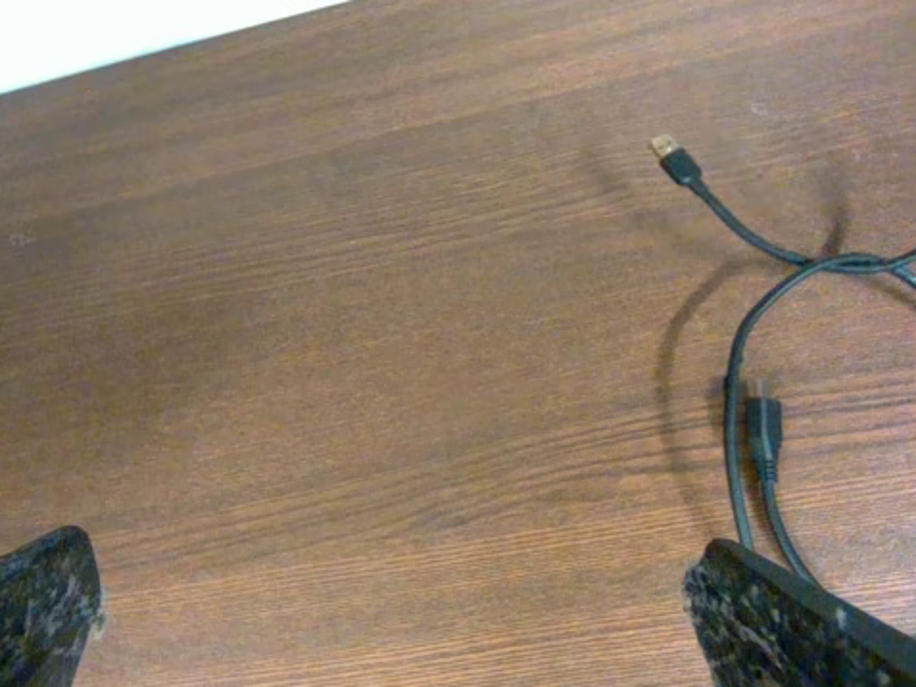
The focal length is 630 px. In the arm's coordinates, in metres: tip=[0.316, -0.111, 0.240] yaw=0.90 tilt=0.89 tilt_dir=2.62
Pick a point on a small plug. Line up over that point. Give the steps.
Small plug: pixel (678, 164)
Spot straight below the gripper: (491, 605)
Offset right in the image ≈ 0.122 m
Offset up in the image ≈ 0.241 m
Image right, in the arm's axes = (cos(yaw), sin(yaw)) = (cos(0.90), sin(0.90)) = (0.622, 0.783)
Image up, in the arm's axes = (-sin(yaw), cos(yaw)) = (-0.783, 0.622)
Move = offset right × image right + offset up × image up = 0.122 × (0.622, 0.783) + 0.241 × (-0.783, 0.622) = (-0.113, 0.245) m
New position = tip + move = (0.316, -0.111) + (-0.113, 0.245) = (0.203, 0.134) m
Distance to move = √((-0.113)² + 0.245²) = 0.270 m
Lined up already (within 0.02 m)? 0.270 ≥ 0.02, so no
